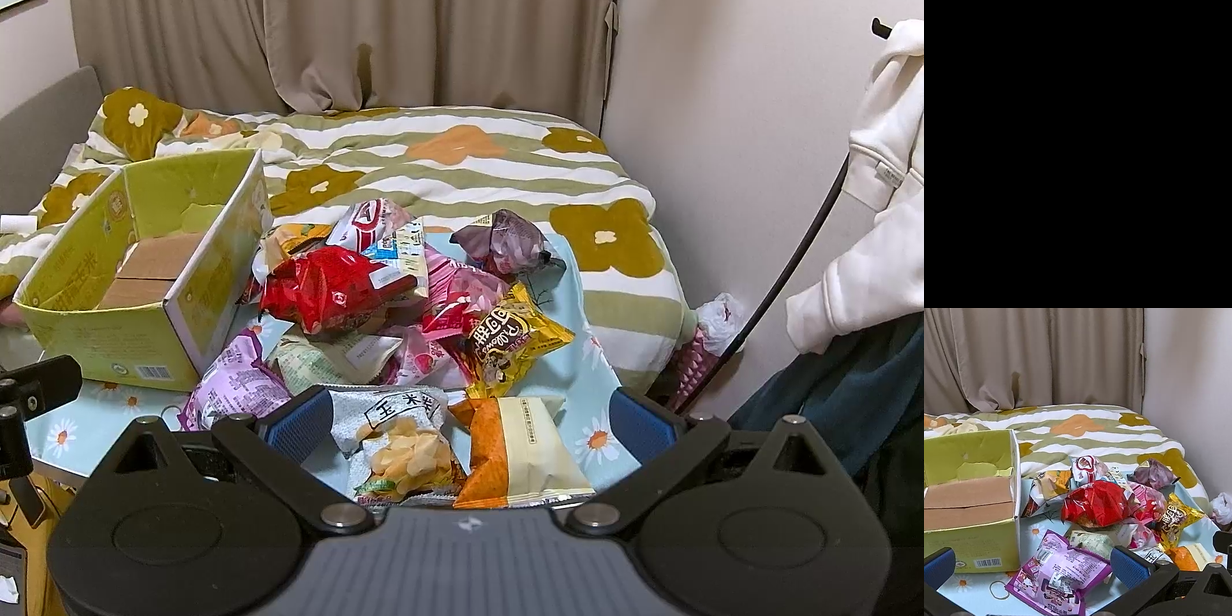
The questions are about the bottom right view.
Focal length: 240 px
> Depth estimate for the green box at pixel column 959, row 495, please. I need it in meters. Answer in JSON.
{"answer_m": 0.496}
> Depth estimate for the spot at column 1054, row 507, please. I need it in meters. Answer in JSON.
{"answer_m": 0.465}
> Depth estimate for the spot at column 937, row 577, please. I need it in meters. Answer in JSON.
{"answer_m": 0.094}
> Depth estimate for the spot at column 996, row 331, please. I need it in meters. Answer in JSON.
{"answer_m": 1.231}
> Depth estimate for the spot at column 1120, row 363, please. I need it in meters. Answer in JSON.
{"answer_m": 1.561}
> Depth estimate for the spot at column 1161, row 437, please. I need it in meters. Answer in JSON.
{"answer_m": 1.189}
